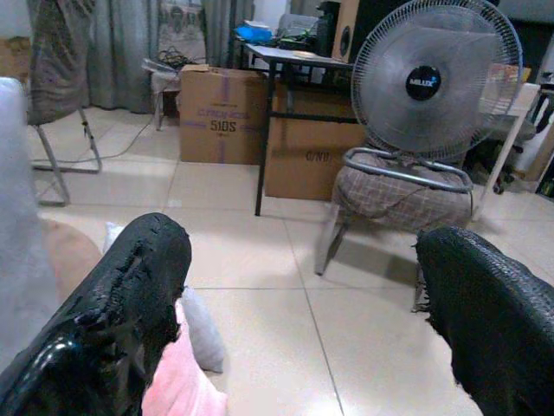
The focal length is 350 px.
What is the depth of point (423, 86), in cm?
100.4
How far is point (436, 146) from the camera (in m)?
1.117
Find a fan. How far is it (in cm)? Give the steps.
Location: (438, 78)
Edge pixels: (354, 70), (509, 106)
Apparent size = √((509 - 354)² + (106 - 70)²) = 159 px
True size ≈ 46.2 cm
Depth = focal length · true size / apparent size = 350 · 46.2 / 159 = 101.7 cm
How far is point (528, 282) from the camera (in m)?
0.068
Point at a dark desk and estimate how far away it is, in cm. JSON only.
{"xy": [298, 61], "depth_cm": 128.2}
